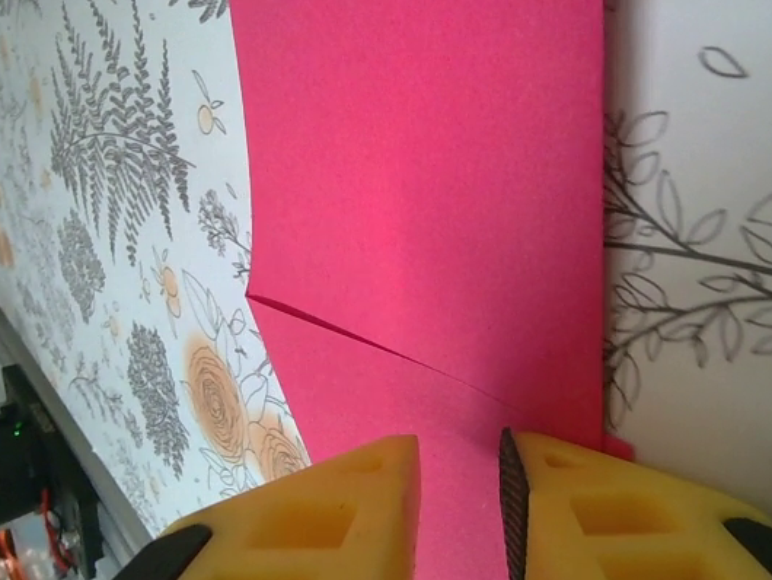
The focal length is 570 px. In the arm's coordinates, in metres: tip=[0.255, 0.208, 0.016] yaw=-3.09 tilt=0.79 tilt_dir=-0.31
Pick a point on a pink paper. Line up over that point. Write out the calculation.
Pink paper: pixel (418, 31)
Going straight down, the gripper lands at: (486, 445)
Gap right in the picture ≈ -0.010 m
Gap up in the picture ≈ 0.069 m
Picture right, in the arm's axes = (cos(yaw), sin(yaw)) = (cos(-3.09), sin(-3.09)) = (-0.999, -0.052)
Picture up, in the arm's axes = (-sin(yaw), cos(yaw)) = (0.052, -0.999)
Move = gap right × picture right + gap up × picture up = -0.010 × (-0.999, -0.052) + 0.069 × (0.052, -0.999) = (0.014, -0.068) m
New position = tip + move = (0.255, 0.208) + (0.014, -0.068) = (0.269, 0.140) m
Distance to move = √(0.014² + (-0.068)²) = 0.069 m
Lined up already (within 0.02 m)? 0.069 ≥ 0.02, so no
